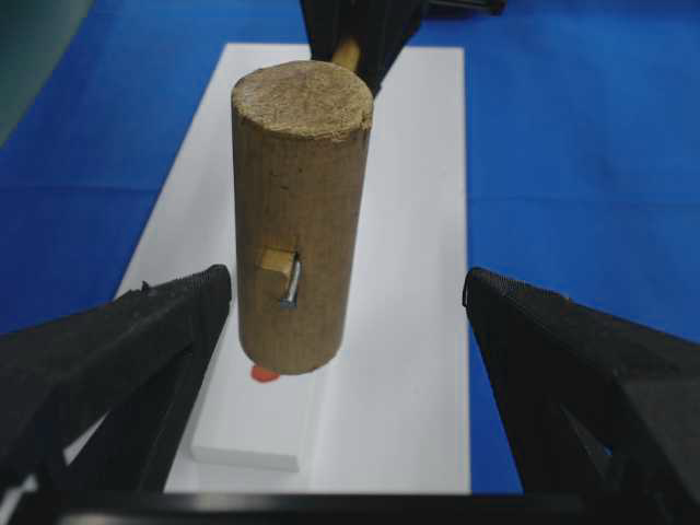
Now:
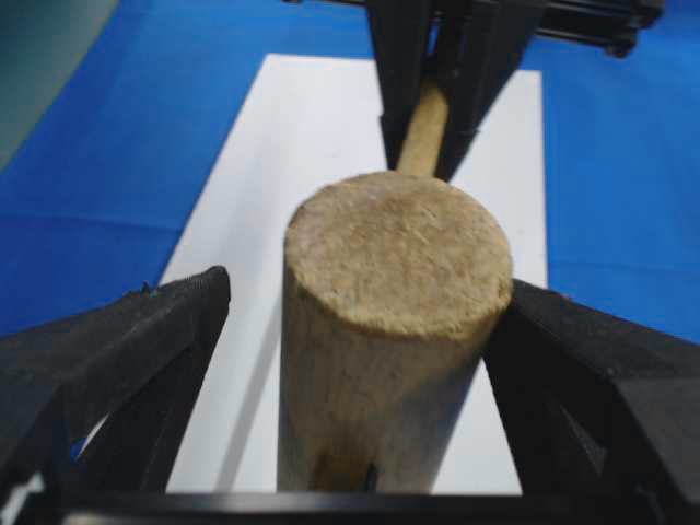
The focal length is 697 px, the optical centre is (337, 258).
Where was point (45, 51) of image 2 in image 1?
[29, 48]
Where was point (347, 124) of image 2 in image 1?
hidden
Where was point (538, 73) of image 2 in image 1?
[461, 50]
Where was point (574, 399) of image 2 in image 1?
on the gripper
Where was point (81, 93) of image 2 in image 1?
[63, 84]
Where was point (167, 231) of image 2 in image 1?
[146, 191]
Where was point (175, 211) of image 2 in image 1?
[152, 176]
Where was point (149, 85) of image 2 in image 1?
[123, 75]
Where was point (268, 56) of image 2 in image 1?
[227, 44]
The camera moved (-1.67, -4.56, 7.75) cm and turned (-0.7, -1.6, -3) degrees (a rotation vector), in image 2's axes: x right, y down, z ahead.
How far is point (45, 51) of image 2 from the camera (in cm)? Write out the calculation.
Match in image 1: (29, 48)
Lens distortion: small
Corrected for the turn = (29, 48) rotated by (0.7, 1.6, 3) degrees = (62, 26)
Shift in y = 26 − 51 = -25 px
Pixels from centre = 26 − 258 = -232 px
Depth = (focal length × move down − pixels from centre × move ahead) ÷ shift = (697 × (-4.56) − (-232) × 7.75) ÷ (-25) = (-3178.32 − (-1798)) ÷ (-25) = -1380.32 ÷ (-25) = 55.2 cm
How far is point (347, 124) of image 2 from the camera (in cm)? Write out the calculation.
Match in image 1: hidden, so can't triangulate
Depth ≈ 51.4 cm
